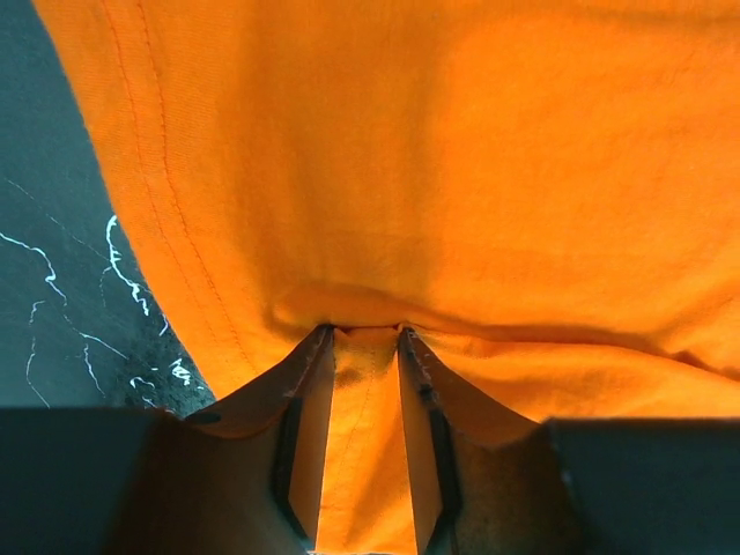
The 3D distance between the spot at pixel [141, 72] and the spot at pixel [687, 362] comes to 19.3 cm.
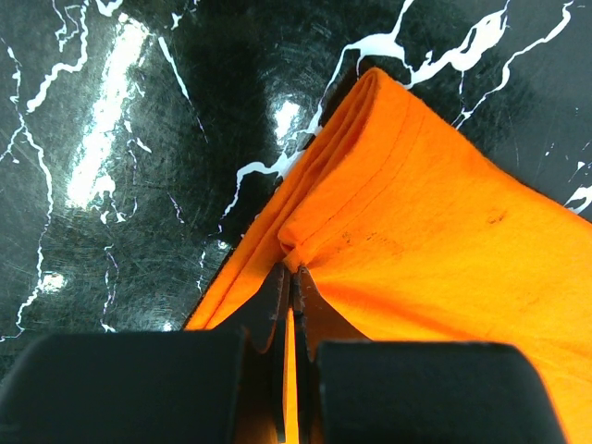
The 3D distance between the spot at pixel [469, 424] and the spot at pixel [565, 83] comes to 15.3 cm.
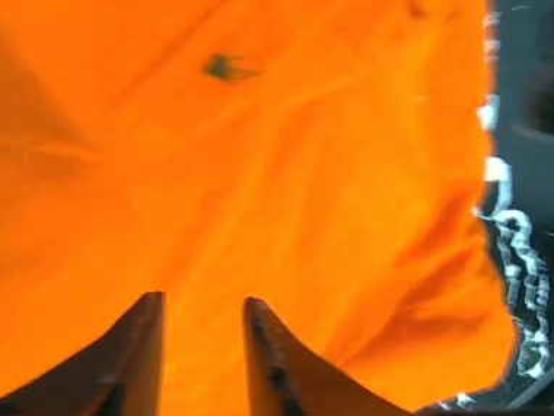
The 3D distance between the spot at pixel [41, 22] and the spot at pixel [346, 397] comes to 12.6 cm.
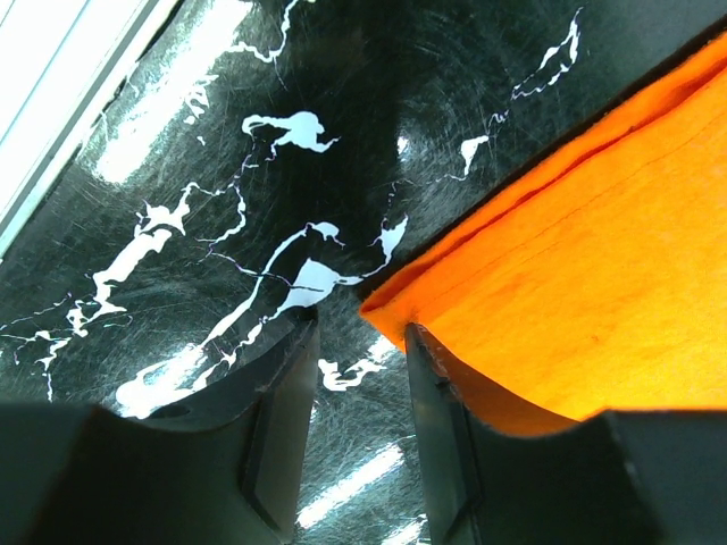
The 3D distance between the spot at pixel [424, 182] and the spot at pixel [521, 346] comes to 7.7 cm.
